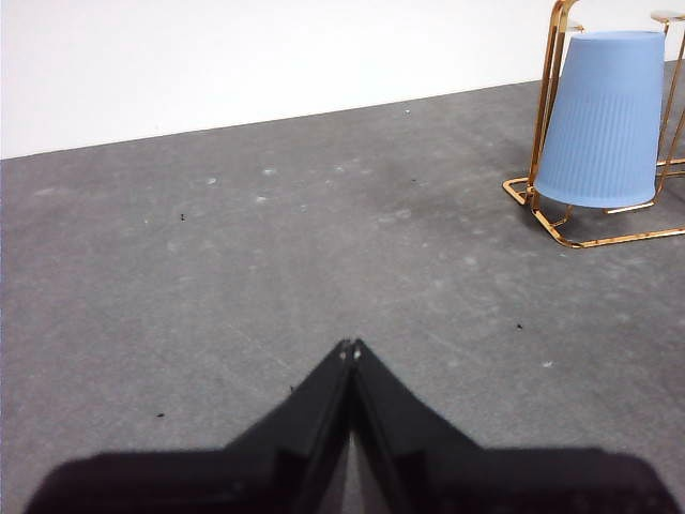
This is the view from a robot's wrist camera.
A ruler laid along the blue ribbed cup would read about 11 cm.
